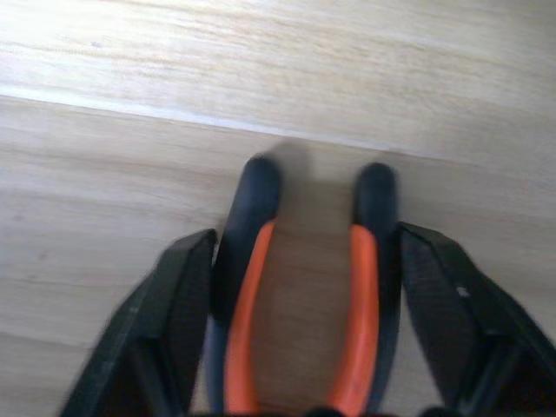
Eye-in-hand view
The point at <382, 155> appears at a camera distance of 11.8 centimeters.
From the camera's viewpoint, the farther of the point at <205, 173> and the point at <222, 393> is the point at <205, 173>.
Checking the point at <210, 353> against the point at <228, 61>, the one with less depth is the point at <210, 353>.
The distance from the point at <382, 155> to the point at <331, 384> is 7.6 centimeters.
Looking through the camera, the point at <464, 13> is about 11.9 centimeters away.
